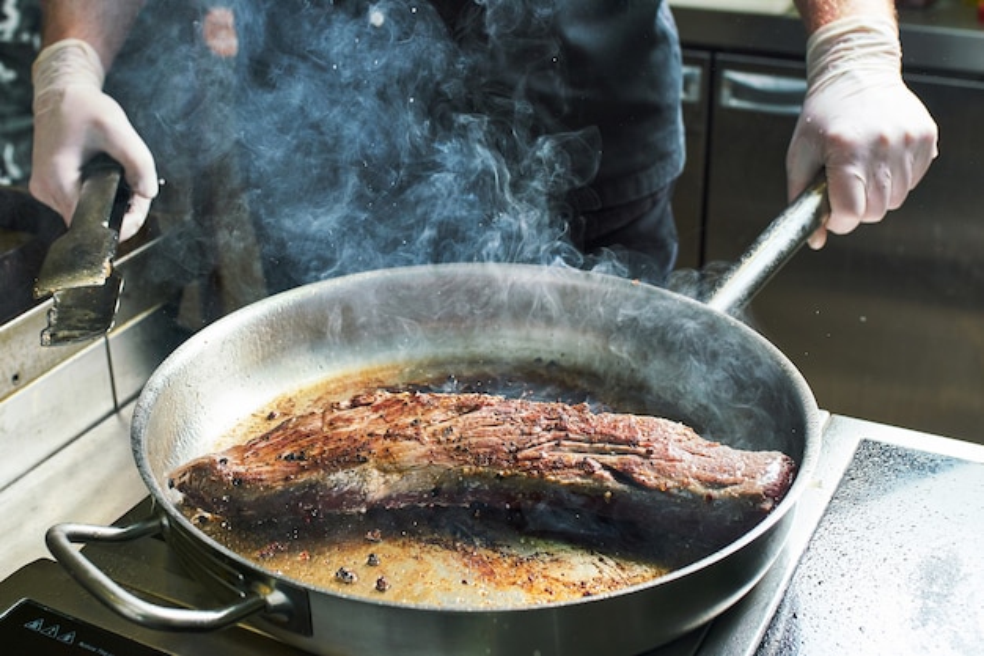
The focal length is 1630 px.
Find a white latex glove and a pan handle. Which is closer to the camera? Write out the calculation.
White latex glove: at (859, 125), depth ≈ 108.6 cm
Pan handle: at (135, 603), depth ≈ 75.8 cm
Depths: 75.8 < 108.6
Closer: pan handle
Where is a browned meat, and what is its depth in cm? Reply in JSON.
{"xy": [491, 466], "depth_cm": 90.4}
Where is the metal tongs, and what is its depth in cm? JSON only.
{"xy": [85, 260], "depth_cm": 91.9}
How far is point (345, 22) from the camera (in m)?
1.22
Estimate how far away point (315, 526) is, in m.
0.90
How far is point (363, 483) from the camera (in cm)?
90.3
